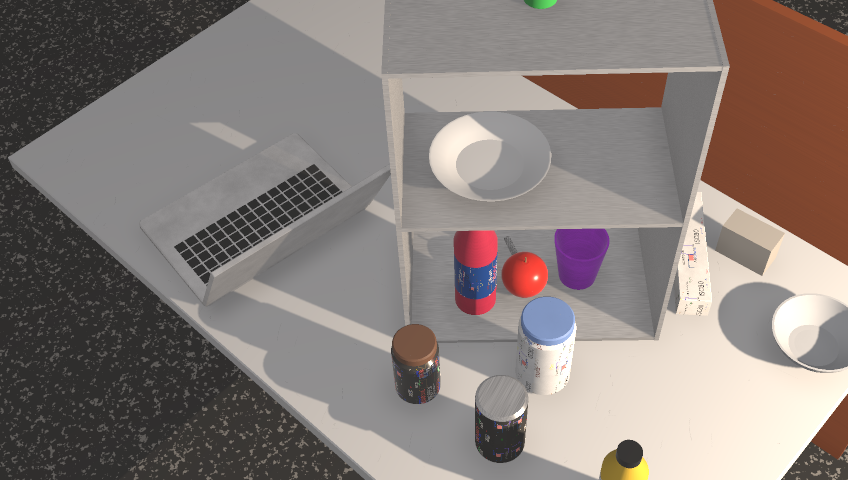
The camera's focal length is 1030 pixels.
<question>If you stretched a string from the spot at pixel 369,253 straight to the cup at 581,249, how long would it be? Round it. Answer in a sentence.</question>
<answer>The real-world distance between the spot at pixel 369,253 and the cup at 581,249 is approximately 0.3 meters.</answer>
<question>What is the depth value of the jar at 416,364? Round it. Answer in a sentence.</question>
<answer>The image puts the jar at 416,364 at a depth of 1.3 meters.</answer>
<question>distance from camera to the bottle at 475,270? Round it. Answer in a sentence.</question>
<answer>Seen from the camera, the bottle at 475,270 lies at a depth of 1.4 meters.</answer>
